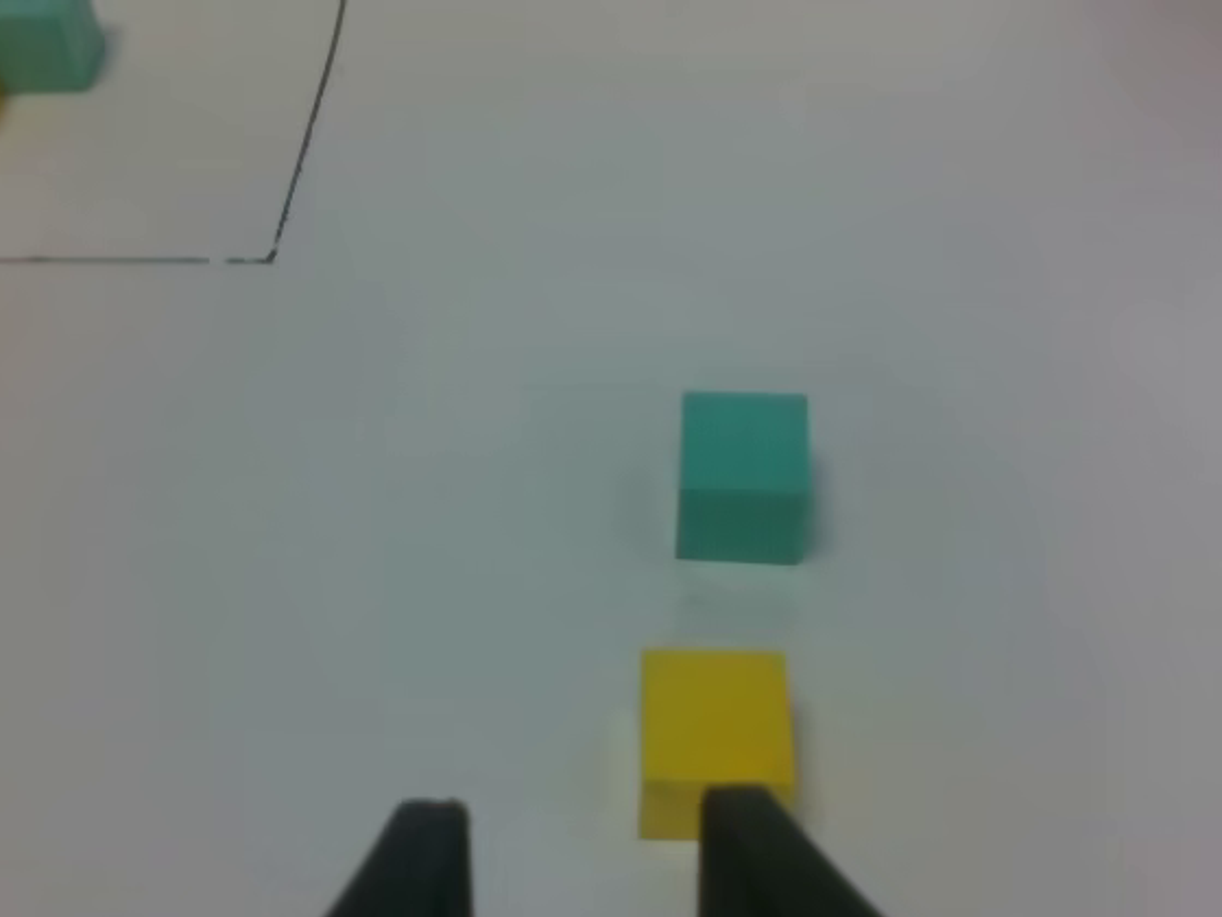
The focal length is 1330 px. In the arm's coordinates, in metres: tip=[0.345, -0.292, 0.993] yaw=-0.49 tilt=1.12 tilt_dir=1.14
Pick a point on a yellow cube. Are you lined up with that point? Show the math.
Yellow cube: at (714, 730)
Spot straight below the gripper: below the image
Gap right in the image ~ 0.031 m
Gap up in the image ~ 0.139 m
Image right, in the arm's axes = (cos(yaw), sin(yaw)) = (cos(-0.49), sin(-0.49)) = (0.882, -0.471)
Image up, in the arm's axes = (-sin(yaw), cos(yaw)) = (0.471, 0.882)
Move = gap right * image right + gap up * image up = 0.031 * (0.882, -0.471) + 0.139 * (0.471, 0.882) = (0.093, 0.108) m
Goal = tip + move = (0.345, -0.292) + (0.093, 0.108) = (0.438, -0.184) m
Length of the move = sqrt(0.093**2 + 0.108**2) = 0.143 m
Lined up (within 0.02 m)? 0.143 >= 0.02, so no
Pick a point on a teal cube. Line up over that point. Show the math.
Teal cube: at (743, 477)
Spot straight below the gripper: below the image
Gap right in the image ~ 0.049 m
Gap up in the image ~ 0.222 m
Image right, in the arm's axes = (cos(yaw), sin(yaw)) = (cos(-0.49), sin(-0.49)) = (0.882, -0.471)
Image up, in the arm's axes = (-sin(yaw), cos(yaw)) = (0.471, 0.882)
Move = gap right * image right + gap up * image up = 0.049 * (0.882, -0.471) + 0.222 * (0.471, 0.882) = (0.148, 0.173) m
Goal = tip + move = (0.345, -0.292) + (0.148, 0.173) = (0.493, -0.119) m
Length of the move = sqrt(0.148**2 + 0.173**2) = 0.228 m
Lined up already (within 0.02 m)? 0.228 >= 0.02, so no
